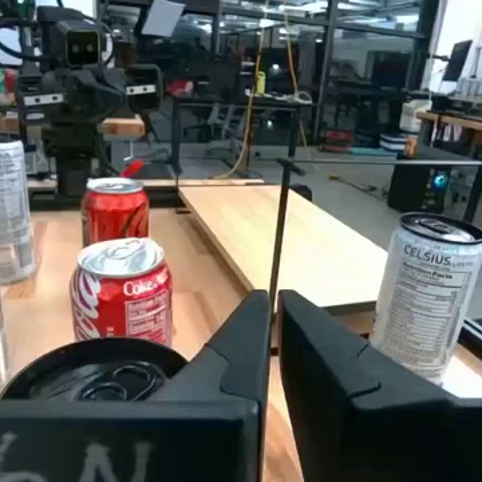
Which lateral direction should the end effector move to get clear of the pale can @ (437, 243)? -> left
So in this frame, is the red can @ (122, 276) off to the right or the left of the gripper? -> left
